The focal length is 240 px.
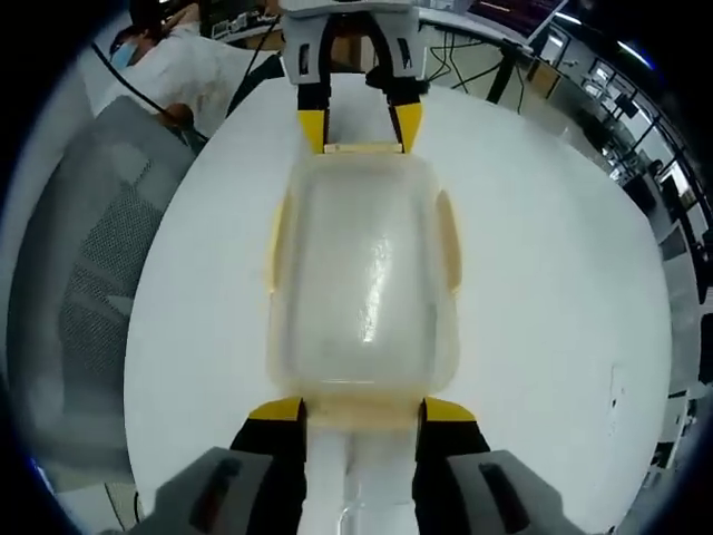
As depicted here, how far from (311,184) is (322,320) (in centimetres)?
11.6

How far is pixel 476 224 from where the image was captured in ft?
0.636

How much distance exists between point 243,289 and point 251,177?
0.395 ft

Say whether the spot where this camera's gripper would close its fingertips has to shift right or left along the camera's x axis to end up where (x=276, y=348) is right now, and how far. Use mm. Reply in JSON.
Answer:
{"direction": "left", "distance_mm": 69}

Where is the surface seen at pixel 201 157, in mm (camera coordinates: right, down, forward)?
(-203, -166, 221)

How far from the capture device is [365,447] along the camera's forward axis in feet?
0.459

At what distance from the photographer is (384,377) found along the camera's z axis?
13.0cm

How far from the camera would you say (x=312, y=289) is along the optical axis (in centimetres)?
14.6

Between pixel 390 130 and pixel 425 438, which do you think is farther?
pixel 390 130

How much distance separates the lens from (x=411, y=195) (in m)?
0.178

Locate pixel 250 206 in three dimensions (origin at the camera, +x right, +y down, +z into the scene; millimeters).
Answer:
(-100, -74, 195)

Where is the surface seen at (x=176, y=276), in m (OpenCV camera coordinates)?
(-0.170, -0.008, 0.173)

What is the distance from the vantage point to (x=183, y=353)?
6.05 inches

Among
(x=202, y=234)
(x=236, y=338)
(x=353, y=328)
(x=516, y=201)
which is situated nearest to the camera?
(x=353, y=328)

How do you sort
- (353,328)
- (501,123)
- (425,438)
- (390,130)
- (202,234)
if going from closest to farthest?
(425,438)
(353,328)
(202,234)
(390,130)
(501,123)

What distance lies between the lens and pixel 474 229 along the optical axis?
19.3 cm

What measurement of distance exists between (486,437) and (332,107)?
0.400m

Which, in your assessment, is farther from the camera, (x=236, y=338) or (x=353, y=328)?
(x=236, y=338)

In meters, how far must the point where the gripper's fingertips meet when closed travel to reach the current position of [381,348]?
0.020

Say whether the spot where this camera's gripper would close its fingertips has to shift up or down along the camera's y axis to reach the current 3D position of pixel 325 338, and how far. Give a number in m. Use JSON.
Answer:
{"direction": "up", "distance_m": 0.025}

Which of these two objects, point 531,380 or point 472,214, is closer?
point 531,380

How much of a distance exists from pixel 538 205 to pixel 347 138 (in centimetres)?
23.9

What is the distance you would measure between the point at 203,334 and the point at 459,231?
23.6cm

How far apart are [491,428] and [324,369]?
0.145 metres

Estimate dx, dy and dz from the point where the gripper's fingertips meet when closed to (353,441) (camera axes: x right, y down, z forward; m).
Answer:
(-0.014, 0.056, 0.014)

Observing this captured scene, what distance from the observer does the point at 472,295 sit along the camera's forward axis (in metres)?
0.173

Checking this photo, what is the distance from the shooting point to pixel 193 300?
167 mm
